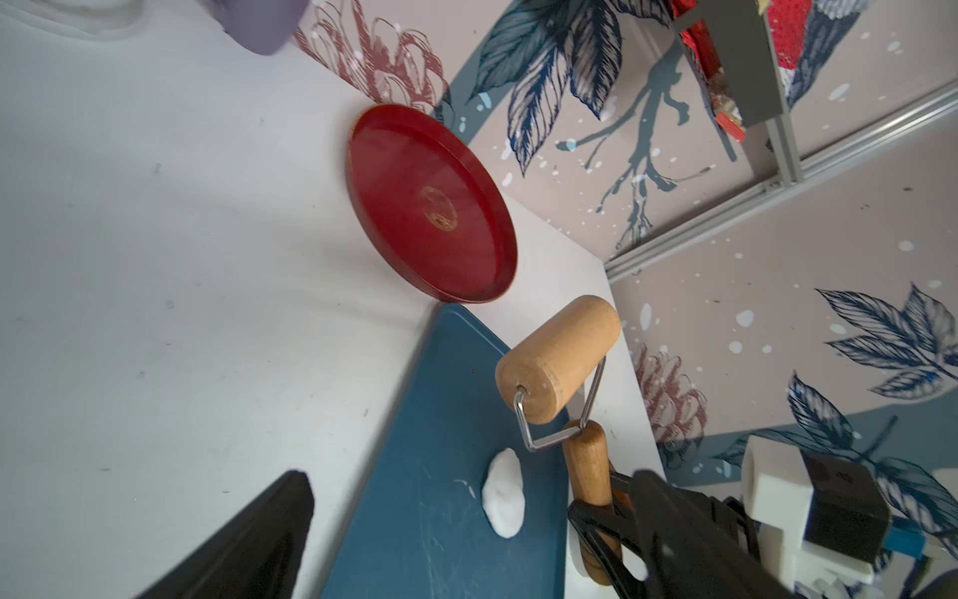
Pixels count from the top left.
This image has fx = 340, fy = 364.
the fingertips are the origin. camera axes are x forward, y left, z up. where is the dough, in centimetres? Answer: [26.0, -3.2, -15.5]
